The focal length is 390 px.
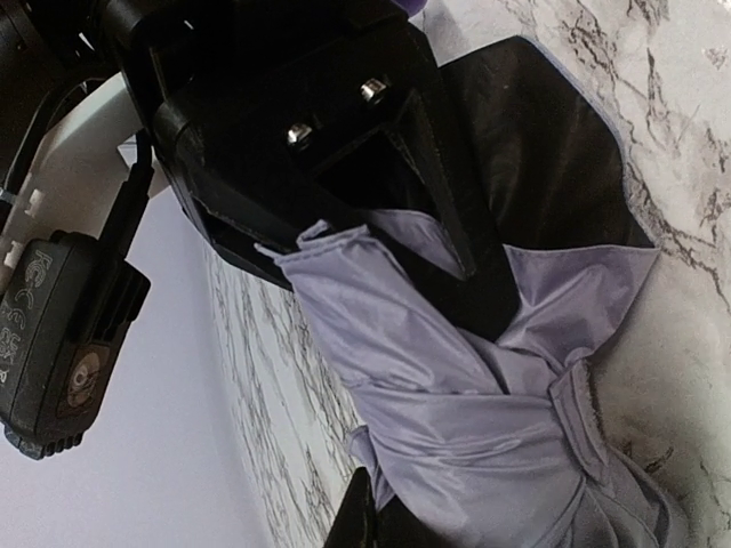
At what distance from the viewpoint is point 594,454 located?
8.2 cm

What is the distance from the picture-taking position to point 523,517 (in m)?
0.070

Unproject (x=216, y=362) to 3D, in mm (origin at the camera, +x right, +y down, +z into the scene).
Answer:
(-275, 141, 630)

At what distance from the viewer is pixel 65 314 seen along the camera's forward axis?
2.50 inches

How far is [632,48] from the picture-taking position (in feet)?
0.285

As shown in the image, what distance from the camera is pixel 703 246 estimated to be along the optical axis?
3.13 inches

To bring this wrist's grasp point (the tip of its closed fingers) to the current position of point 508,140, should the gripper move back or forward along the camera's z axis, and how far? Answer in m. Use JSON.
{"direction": "forward", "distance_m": 0.029}

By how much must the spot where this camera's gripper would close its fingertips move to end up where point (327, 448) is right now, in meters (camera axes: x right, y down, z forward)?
(-0.036, 0.076, 0.186)

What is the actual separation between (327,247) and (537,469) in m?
0.067

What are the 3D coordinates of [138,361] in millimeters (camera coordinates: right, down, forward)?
(-396, 134, 561)

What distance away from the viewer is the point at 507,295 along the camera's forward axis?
0.297 ft

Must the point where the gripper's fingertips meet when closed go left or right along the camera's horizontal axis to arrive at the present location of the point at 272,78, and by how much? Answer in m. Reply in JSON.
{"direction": "left", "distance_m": 0.023}

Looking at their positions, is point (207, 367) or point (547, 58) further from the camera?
point (207, 367)

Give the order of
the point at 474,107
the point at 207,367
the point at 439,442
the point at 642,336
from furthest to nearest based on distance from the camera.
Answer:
the point at 207,367
the point at 474,107
the point at 642,336
the point at 439,442

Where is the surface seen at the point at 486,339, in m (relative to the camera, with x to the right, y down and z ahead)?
(0.027, 0.014, 0.087)

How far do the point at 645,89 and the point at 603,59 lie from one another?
1.9cm

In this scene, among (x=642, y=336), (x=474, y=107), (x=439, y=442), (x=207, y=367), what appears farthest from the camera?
(x=207, y=367)

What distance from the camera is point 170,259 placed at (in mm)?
646

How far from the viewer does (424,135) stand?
9.1 cm

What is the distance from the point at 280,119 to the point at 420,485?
82 mm

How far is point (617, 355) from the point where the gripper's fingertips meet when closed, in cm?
8.3

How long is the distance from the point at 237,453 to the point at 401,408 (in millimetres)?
620

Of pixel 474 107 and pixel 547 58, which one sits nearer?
pixel 547 58

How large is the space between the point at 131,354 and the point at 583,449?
669mm

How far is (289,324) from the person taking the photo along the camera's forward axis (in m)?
0.316

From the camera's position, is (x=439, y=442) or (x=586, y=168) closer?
(x=439, y=442)

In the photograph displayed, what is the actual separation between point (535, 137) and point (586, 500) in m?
0.110
